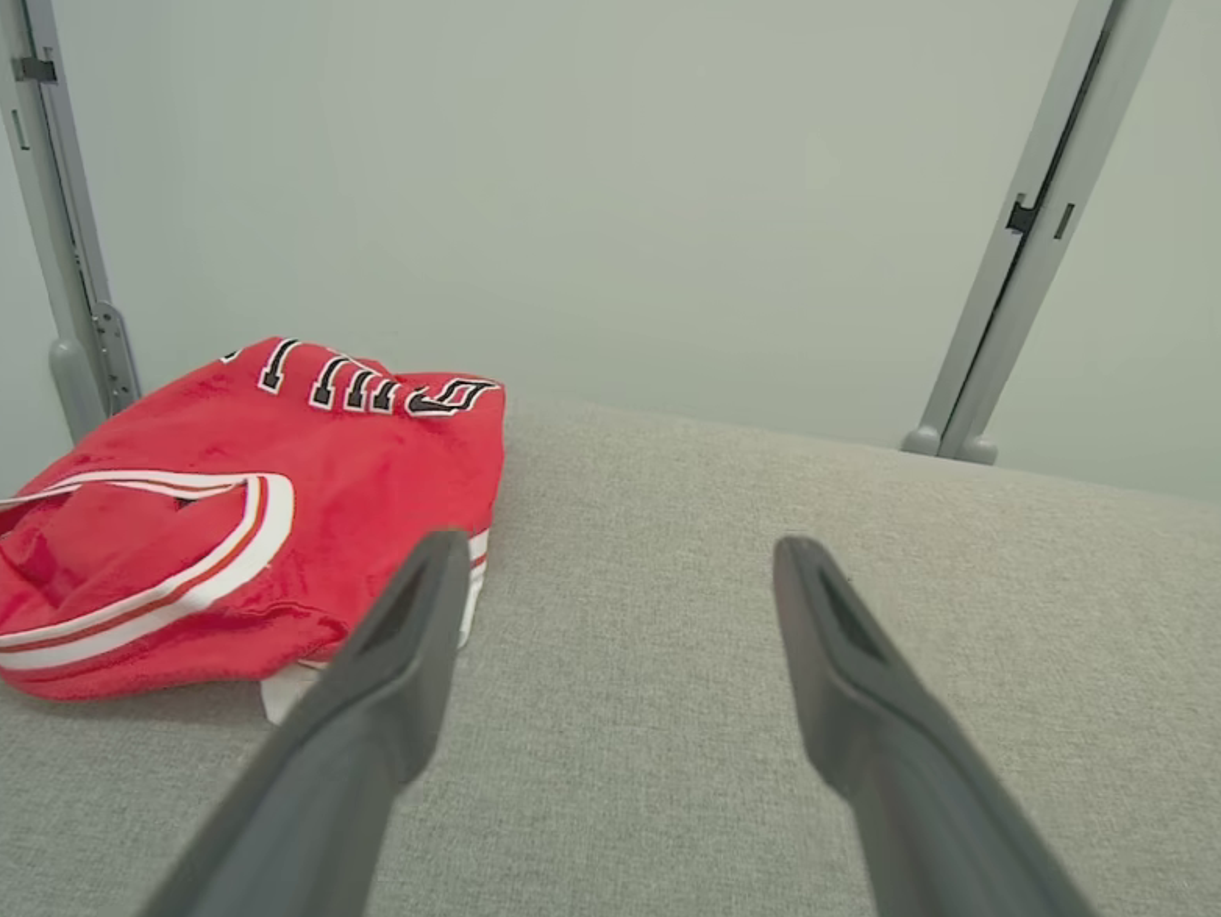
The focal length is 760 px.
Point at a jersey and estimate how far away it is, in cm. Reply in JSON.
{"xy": [222, 513], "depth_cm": 30.1}
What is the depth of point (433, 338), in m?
0.883
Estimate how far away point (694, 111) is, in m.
0.731
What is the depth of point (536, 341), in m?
0.872
